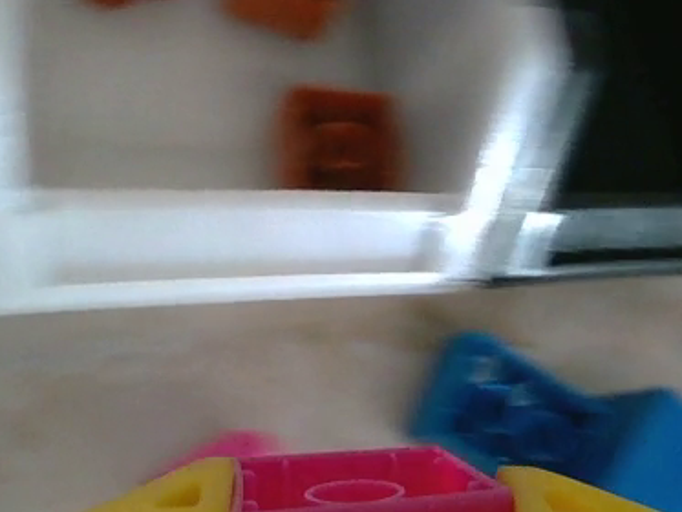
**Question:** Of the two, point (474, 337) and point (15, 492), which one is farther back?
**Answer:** point (474, 337)

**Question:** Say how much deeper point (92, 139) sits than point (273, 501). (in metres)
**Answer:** 0.112

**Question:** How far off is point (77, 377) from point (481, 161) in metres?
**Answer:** 0.112

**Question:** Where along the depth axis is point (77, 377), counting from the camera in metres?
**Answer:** 0.180

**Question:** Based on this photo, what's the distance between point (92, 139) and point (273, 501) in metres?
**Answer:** 0.140

